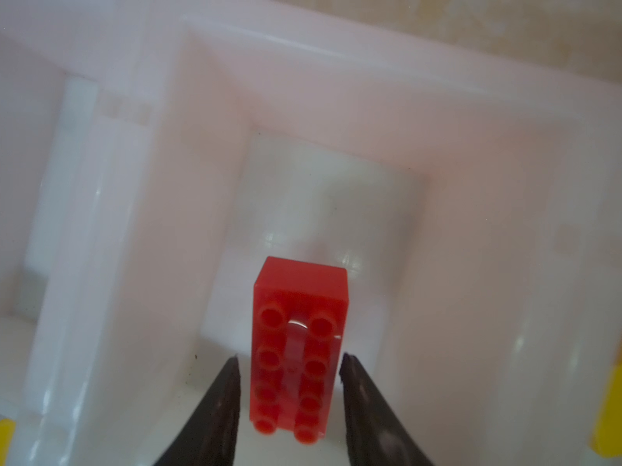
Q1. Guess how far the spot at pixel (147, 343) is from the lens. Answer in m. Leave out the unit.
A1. 0.092

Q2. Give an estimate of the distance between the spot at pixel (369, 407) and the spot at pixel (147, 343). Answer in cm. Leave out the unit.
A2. 7.7

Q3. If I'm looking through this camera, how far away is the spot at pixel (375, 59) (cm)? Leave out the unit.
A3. 6.7

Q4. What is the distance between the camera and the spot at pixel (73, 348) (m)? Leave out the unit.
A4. 0.070

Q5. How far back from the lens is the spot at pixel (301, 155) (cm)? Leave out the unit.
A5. 14.3

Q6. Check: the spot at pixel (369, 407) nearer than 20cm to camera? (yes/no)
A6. Yes.

